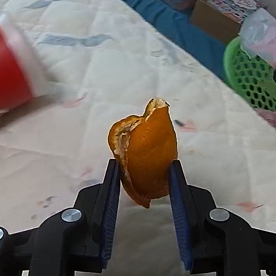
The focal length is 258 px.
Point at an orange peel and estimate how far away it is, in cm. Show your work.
Location: (146, 149)
Edge pixels: (119, 163), (177, 144)
Size in pixels = sqrt((177 - 119)**2 + (163 - 144)**2) = 61 px
Physical size ~ 3.0 cm
Depth = focal length * physical size / size in pixels = 258 * 3.0 / 61 = 12.7 cm
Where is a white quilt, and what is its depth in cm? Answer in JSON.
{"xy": [59, 20], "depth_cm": 31.7}
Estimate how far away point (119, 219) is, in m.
0.18
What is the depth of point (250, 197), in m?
0.21
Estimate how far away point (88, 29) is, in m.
0.31
